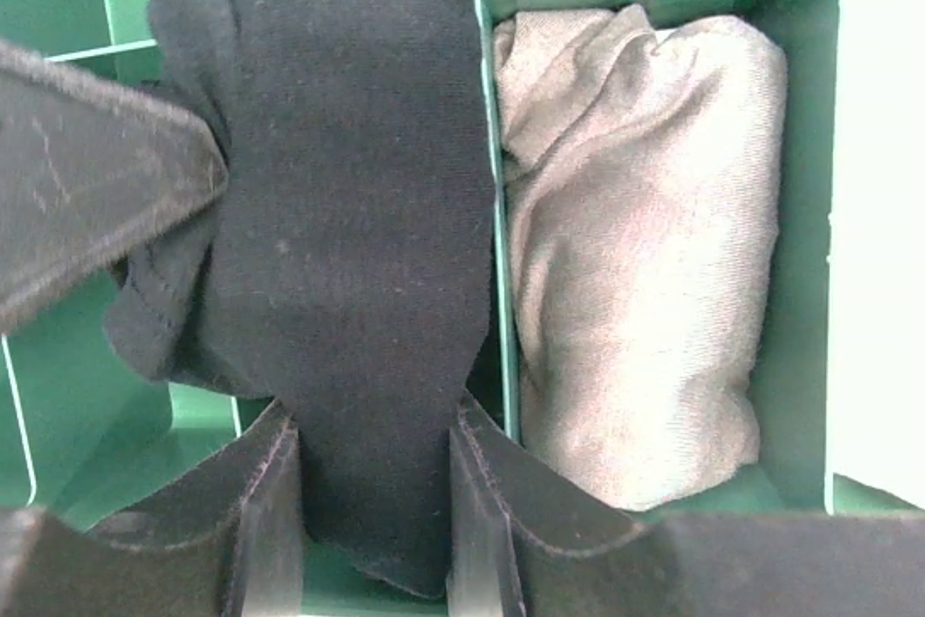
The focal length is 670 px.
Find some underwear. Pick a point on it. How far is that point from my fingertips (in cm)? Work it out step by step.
Where the fingertips would meet: pixel (377, 399), depth ≈ 14.9 cm
Underwear: pixel (350, 152), depth ≈ 10.3 cm
Ahead = object depth - fingertip depth = 10.3 - 14.9 = -4.6 cm
Right of the fingertips ≈ -0.4 cm
Down from the fingertips ≈ -4.4 cm
Distance = √(ahead² + right² + down²) = √((-4.6)² + (-0.4)² + (-4.4)²) = 6.4 cm
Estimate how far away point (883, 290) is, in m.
0.172
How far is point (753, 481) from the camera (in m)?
0.153
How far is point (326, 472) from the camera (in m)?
0.093
